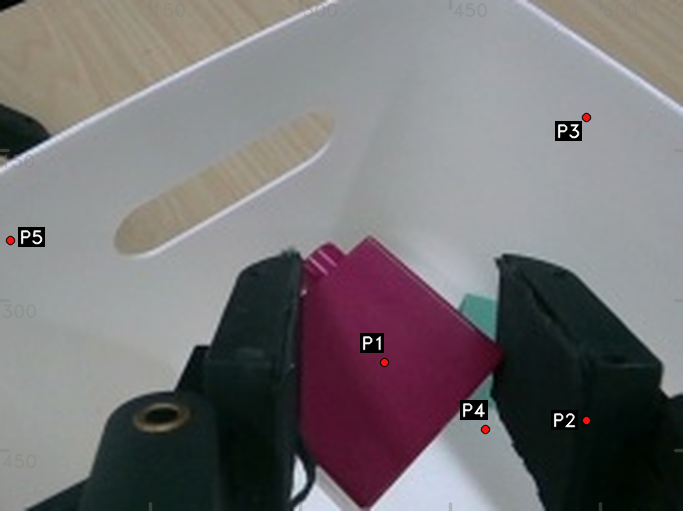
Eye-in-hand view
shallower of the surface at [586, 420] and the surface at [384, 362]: the surface at [586, 420]
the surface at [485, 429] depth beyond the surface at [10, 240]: 0.098 m
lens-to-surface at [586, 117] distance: 0.195 m
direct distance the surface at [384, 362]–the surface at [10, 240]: 0.120 m
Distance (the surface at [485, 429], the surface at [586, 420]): 0.208 m
